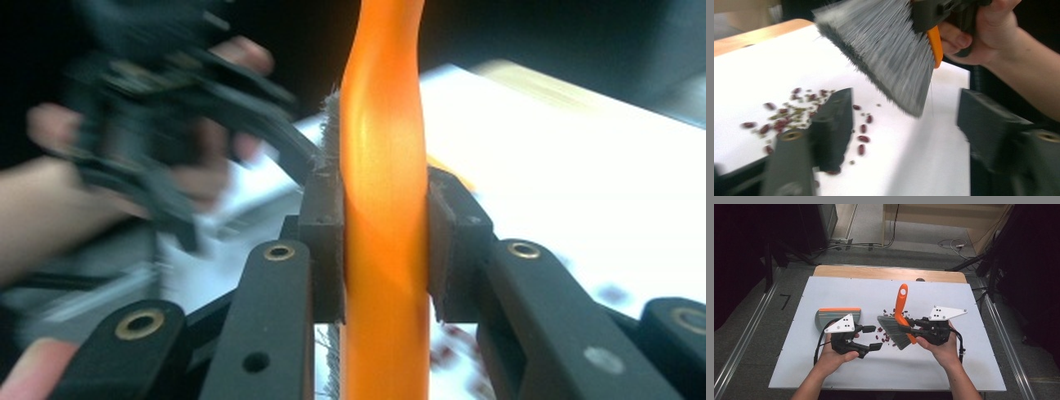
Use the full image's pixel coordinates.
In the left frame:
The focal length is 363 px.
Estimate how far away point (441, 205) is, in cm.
8.3
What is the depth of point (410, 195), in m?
0.086
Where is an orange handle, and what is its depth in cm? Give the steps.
Pixel: (383, 125)
Opposite edges: (345, 200), (425, 200)
Span in pixels = 425 - 345 = 80 px
Actual span ≈ 1.9 cm
Distance from the camera = focal length * actual span / span in pixels = 363 * 1.9 / 80 = 8.6 cm
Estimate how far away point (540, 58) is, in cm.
131.1
